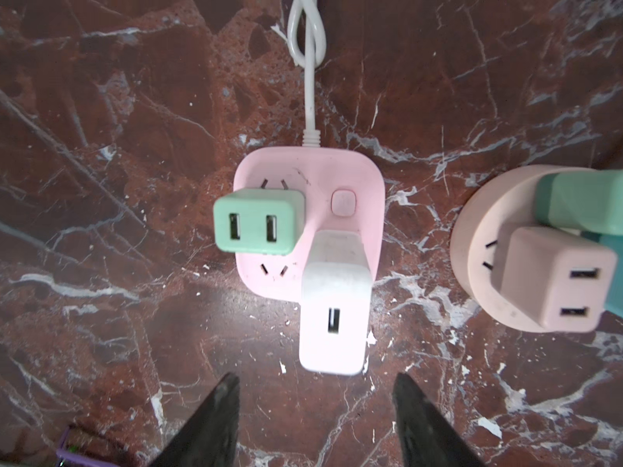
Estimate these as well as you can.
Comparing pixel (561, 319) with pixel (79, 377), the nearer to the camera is pixel (561, 319).
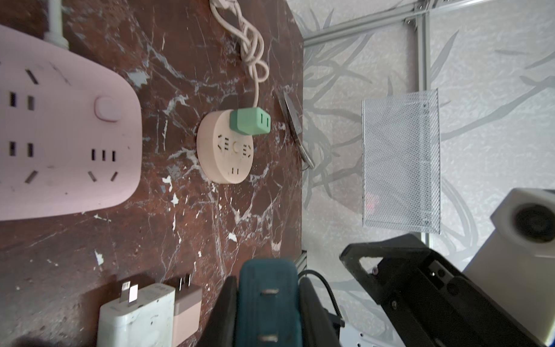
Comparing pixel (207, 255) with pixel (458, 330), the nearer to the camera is pixel (458, 330).
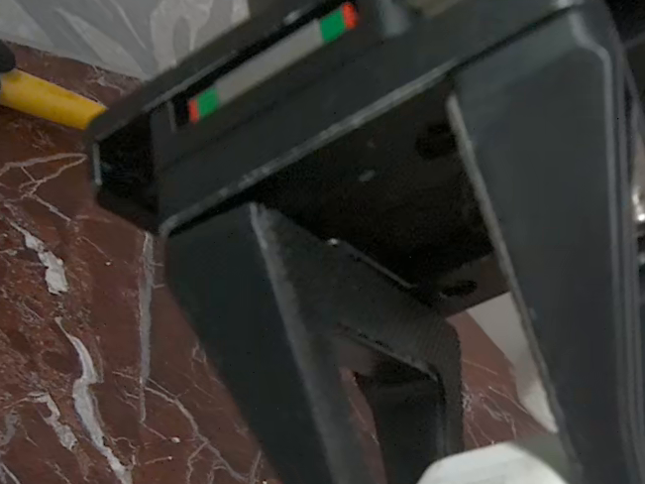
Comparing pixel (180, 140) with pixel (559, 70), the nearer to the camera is pixel (559, 70).
